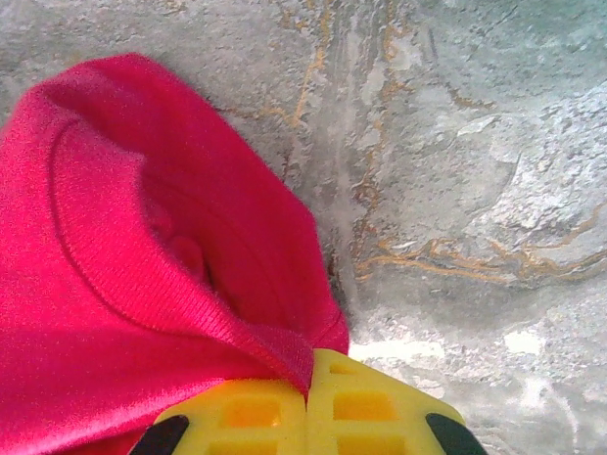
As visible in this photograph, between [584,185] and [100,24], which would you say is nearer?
[584,185]

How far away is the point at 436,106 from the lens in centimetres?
15.5

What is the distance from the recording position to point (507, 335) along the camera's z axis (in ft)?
0.56

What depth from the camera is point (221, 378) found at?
0.266ft

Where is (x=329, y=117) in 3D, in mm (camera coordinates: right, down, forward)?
(11, -48, 167)

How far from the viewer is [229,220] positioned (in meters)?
0.15

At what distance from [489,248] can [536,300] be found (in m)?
0.03

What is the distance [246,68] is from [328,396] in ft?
0.48

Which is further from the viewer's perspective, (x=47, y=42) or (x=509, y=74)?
(x=47, y=42)

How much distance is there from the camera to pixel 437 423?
0.06 meters

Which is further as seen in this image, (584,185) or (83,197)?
(584,185)

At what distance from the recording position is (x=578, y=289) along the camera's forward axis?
0.523 ft

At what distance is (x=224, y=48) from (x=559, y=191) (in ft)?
0.50

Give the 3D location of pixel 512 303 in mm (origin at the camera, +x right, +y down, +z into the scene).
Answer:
(92, 34, 168)

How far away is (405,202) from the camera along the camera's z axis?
0.551 ft

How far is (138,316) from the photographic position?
0.09 metres

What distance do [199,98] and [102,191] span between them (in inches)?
3.49
